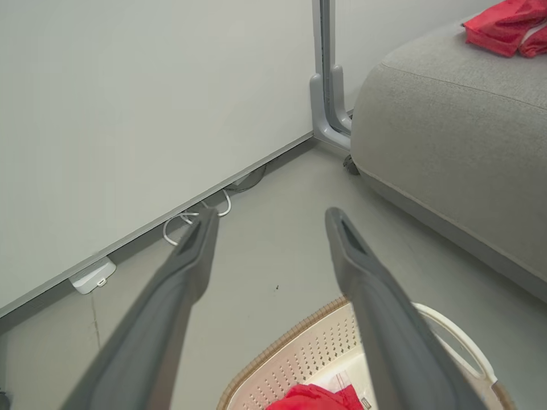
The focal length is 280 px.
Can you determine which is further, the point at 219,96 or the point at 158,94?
the point at 219,96

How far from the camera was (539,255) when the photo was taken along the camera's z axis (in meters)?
0.37

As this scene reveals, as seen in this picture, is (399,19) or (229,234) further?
(399,19)

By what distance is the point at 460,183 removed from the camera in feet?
1.39

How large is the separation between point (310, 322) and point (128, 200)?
473mm

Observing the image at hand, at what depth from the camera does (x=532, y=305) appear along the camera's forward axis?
0.47 meters

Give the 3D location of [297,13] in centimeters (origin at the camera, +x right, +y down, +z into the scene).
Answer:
(5.4, -43.8, 61.5)

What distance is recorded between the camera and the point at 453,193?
44.1cm

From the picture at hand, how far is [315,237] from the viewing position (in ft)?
2.17

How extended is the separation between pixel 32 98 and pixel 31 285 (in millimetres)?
393

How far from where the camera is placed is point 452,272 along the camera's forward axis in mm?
541

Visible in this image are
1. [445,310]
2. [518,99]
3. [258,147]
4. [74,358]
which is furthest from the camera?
[258,147]

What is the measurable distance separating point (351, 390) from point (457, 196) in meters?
0.35

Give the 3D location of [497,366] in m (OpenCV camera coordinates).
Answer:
(0.352, 0.255, 0.419)

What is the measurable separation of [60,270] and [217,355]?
0.40m

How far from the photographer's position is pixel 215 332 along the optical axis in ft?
1.78

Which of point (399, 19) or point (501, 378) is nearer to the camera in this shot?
point (501, 378)

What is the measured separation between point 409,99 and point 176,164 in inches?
19.38

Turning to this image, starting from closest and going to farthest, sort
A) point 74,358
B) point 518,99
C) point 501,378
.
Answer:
point 518,99, point 501,378, point 74,358

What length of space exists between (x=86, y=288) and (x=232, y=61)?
2.024 feet

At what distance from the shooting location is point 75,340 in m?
0.58

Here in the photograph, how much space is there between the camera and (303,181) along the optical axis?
806 millimetres

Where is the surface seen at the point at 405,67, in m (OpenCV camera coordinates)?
(0.226, -0.235, 0.458)
